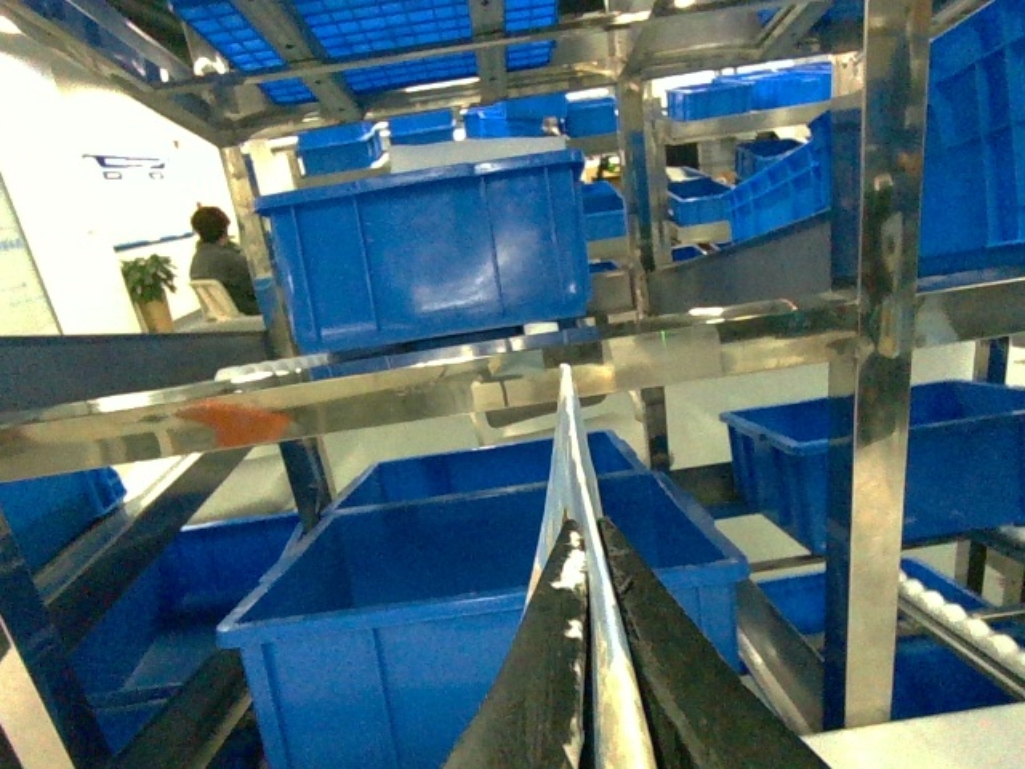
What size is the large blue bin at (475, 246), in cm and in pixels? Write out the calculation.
Actual size ≈ 32.3 cm
Edge pixels: (279, 275), (584, 231)
Size in the image = sqrt((584 - 279)^2 + (275 - 231)^2) = 308 px
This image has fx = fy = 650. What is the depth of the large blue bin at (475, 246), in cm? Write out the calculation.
Distance = focal length * actual size / size in the image = 650 * 32.3 / 308 = 68.2 cm
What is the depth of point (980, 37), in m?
0.424
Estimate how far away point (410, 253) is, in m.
0.677
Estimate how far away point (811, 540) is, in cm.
94.6
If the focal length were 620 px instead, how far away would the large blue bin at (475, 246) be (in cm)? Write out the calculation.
Distance = focal length * actual size / size in the image = 620 * 32.3 / 308 = 65.0 cm
